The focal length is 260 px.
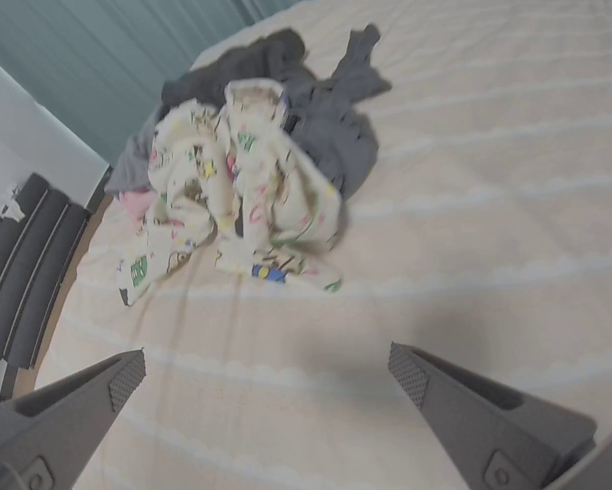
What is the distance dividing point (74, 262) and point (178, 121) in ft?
5.838

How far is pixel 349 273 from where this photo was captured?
23.1 centimetres

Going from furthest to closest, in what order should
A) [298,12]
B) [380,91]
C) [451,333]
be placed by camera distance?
[298,12], [380,91], [451,333]

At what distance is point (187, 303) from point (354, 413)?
0.206 metres

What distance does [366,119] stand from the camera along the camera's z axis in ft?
0.918

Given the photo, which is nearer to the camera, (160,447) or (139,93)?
(160,447)

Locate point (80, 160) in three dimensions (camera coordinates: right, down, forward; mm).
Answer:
(-1695, -627, 1468)

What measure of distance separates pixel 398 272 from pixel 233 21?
1.445m

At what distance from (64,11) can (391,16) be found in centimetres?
169.8

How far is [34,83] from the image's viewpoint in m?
0.959

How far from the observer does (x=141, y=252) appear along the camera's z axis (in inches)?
12.78

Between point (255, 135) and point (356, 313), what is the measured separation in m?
0.189

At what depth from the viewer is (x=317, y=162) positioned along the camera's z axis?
24.5cm

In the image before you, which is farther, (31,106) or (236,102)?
(31,106)

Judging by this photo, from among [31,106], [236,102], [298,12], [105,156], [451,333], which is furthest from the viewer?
[105,156]

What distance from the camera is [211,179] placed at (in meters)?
0.252

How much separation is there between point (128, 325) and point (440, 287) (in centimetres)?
36.1

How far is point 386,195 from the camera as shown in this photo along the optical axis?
10.02 inches

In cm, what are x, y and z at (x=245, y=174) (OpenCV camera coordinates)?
(-5.2, -6.2, 22.1)

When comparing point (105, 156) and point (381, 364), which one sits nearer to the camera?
point (381, 364)

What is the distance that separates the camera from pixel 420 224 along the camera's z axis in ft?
0.750

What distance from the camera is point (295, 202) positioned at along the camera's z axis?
213mm

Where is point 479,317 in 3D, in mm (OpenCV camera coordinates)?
(128, 54, 176)
